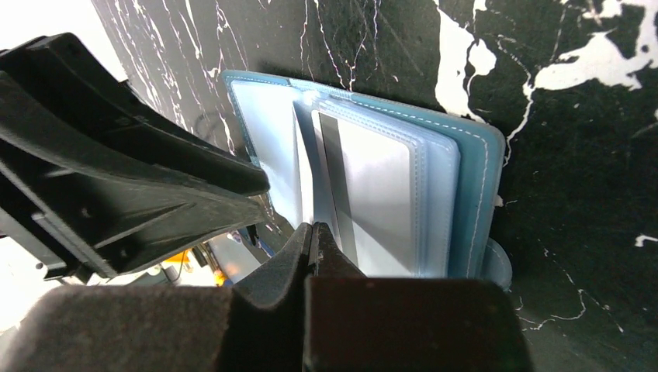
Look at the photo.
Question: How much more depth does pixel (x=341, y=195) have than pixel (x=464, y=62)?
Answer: 2.7 in

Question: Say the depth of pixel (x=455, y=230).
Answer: 4.6 in

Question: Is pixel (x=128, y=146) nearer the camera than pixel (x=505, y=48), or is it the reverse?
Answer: Pixel (x=505, y=48)

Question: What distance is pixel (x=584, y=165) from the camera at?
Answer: 3.2 in

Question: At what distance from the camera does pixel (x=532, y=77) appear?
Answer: 3.1 in

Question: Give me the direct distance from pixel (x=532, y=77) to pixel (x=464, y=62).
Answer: 0.7 in

